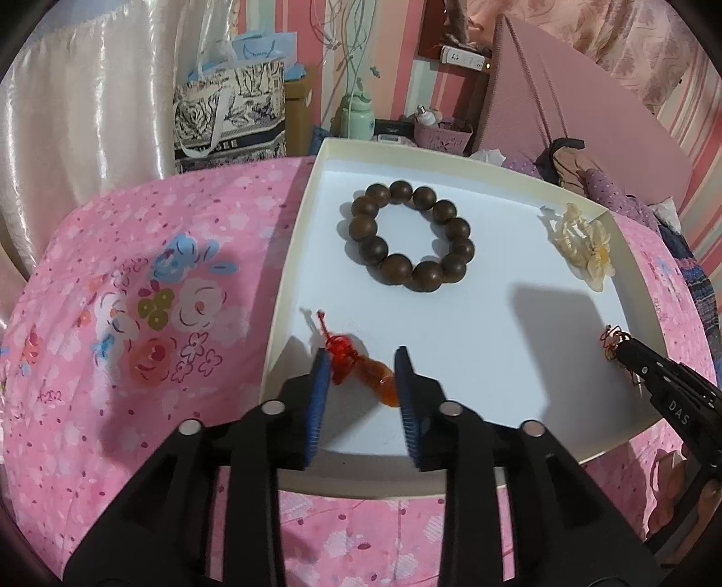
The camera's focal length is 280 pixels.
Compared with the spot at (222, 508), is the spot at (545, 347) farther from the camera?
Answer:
Yes
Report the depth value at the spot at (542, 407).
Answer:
The spot at (542, 407) sits about 139 mm away.
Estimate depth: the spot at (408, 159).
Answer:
It's roughly 218 mm from the lens.
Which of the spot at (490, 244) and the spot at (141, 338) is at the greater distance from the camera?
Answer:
The spot at (490, 244) is farther.
